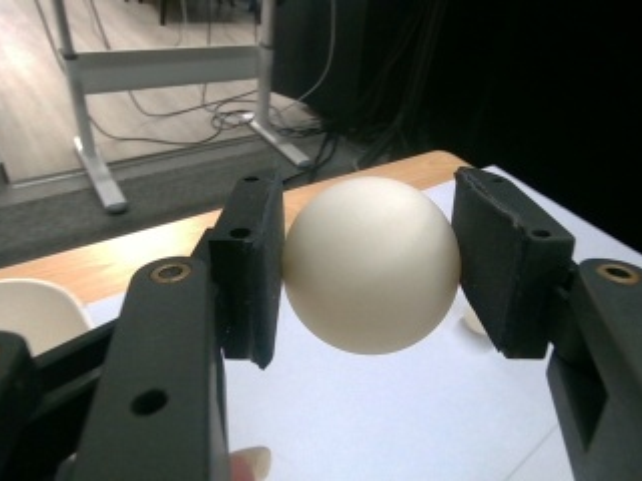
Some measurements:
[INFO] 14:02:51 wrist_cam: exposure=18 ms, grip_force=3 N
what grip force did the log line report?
3 N
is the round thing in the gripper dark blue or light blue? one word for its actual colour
Cream
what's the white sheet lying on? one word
Table
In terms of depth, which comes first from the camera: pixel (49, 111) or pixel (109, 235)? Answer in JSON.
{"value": "pixel (109, 235)"}
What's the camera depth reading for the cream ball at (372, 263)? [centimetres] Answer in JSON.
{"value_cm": 9.8}
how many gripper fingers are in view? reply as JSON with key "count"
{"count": 2}
